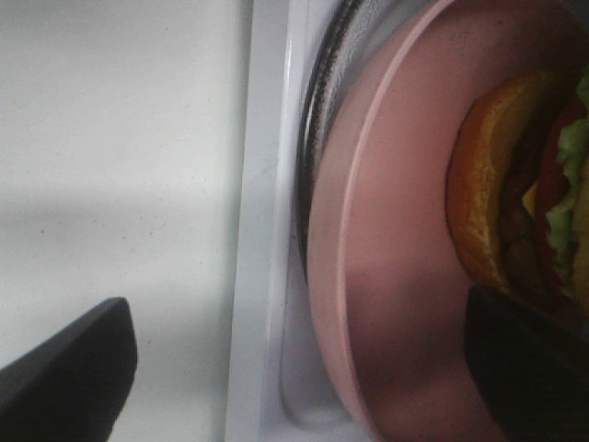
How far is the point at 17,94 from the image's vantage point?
0.497ft

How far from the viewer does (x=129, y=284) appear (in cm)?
18.2

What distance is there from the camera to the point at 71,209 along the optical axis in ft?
0.543

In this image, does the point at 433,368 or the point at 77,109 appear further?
the point at 433,368

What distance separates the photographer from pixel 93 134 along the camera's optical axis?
167 millimetres

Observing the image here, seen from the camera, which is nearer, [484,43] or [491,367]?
[491,367]

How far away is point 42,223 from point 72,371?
8.5 cm

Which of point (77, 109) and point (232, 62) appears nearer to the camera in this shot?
point (77, 109)

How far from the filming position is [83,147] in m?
0.165

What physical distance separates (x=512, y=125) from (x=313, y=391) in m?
0.137

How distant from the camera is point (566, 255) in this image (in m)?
0.166

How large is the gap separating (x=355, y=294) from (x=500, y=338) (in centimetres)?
8.8

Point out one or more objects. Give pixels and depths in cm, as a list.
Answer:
- burger (525, 193): 17.5 cm

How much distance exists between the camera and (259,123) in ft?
0.573

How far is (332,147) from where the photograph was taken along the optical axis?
14.9 centimetres

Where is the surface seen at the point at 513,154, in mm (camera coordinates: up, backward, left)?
(20, -186, -88)

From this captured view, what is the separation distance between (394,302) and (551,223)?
0.233 ft

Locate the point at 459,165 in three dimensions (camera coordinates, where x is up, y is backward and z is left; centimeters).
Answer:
(1.6, -19.5, -6.9)
